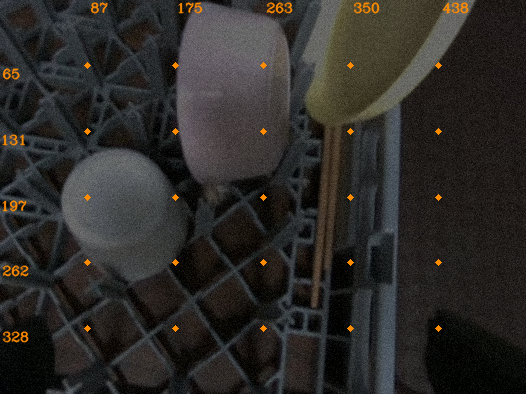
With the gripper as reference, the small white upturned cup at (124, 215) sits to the left.
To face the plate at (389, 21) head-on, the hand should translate 10.1 centimeters right and 4.8 centimeters up.
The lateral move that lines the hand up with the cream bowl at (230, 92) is 0.3 centimeters left.
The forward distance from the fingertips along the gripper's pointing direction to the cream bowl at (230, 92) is 16.6 centimeters.
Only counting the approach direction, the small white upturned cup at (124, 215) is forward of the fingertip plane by 12.0 centimeters.
